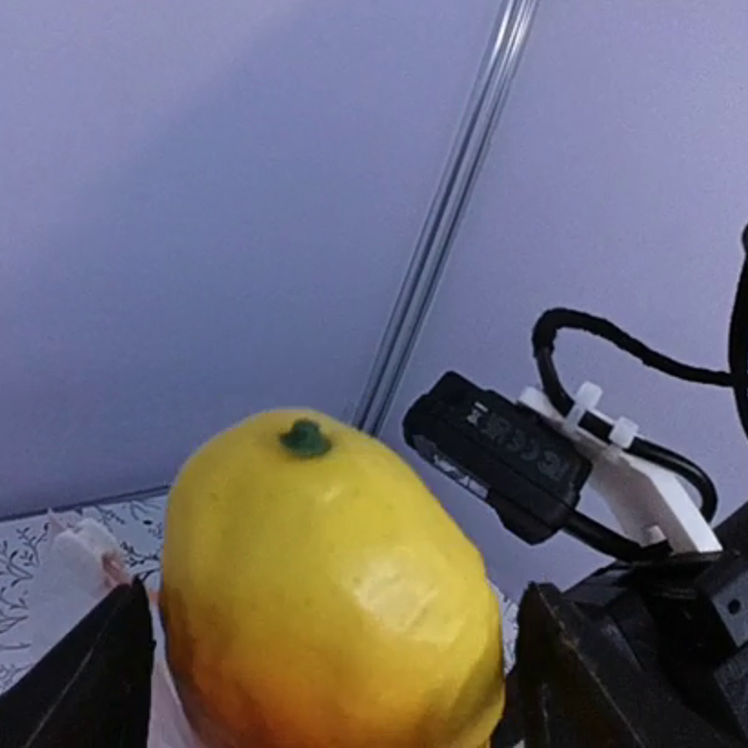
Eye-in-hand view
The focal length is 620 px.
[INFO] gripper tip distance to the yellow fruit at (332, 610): 0.027 m
